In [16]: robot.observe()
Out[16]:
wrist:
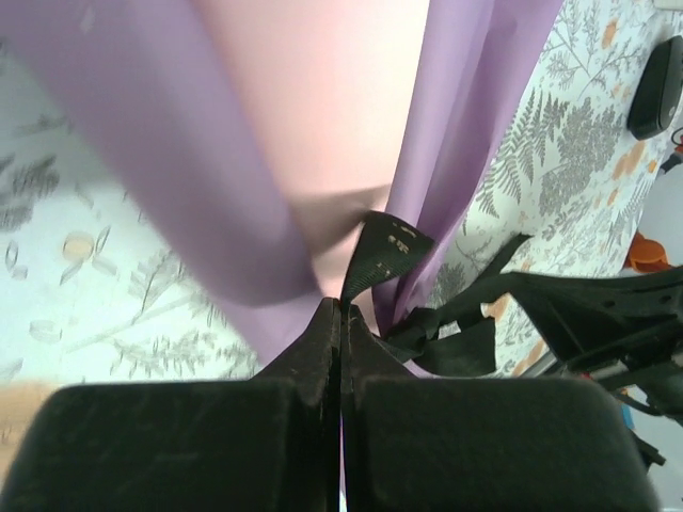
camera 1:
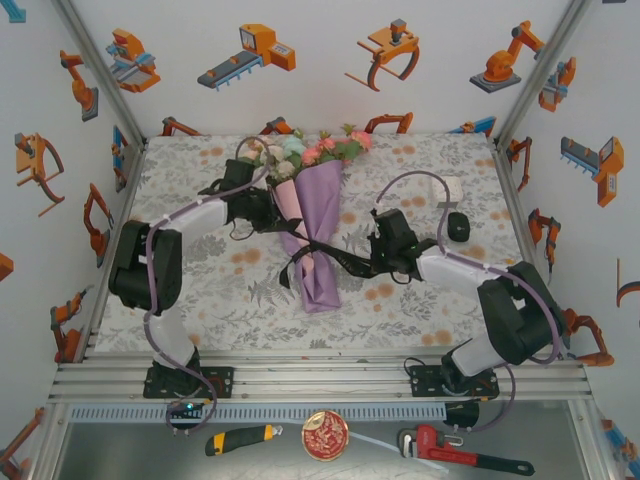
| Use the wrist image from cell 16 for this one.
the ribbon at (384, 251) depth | 14.6 centimetres |
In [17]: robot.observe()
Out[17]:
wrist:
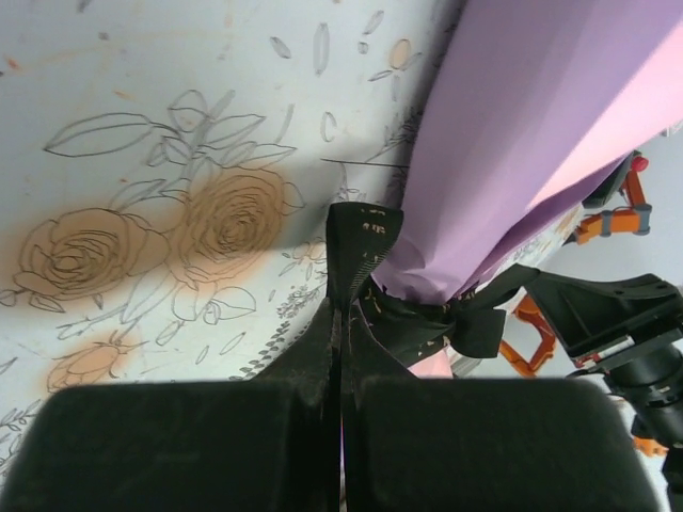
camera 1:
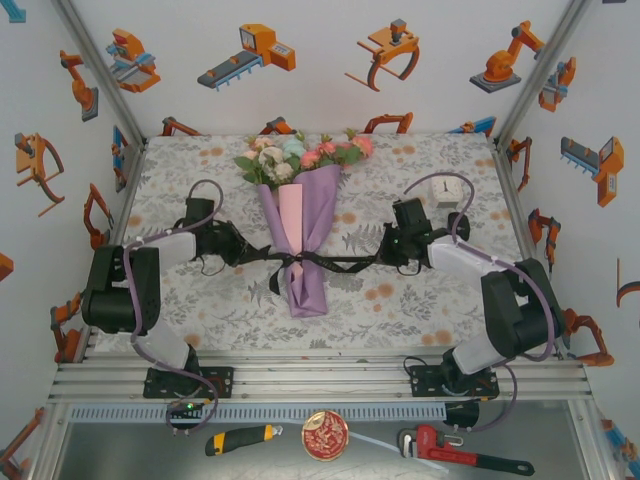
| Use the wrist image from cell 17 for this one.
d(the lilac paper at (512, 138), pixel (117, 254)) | 12.0 centimetres |
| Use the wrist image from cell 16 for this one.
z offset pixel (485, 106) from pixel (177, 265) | 5.3 centimetres |
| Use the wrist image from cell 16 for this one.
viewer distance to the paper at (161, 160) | 14.9 centimetres |
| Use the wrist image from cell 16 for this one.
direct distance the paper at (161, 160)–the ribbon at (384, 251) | 8.6 centimetres |
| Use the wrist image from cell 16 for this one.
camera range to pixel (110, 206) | 14.8 centimetres |
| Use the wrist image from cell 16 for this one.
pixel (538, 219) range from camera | 38.1 centimetres |
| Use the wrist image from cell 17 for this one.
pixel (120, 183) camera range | 9.4 centimetres |
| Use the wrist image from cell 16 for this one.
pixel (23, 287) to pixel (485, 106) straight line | 22.5 centimetres |
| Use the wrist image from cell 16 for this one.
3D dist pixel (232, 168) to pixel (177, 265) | 4.7 centimetres |
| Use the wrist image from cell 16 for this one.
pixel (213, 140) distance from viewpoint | 15.4 centimetres |
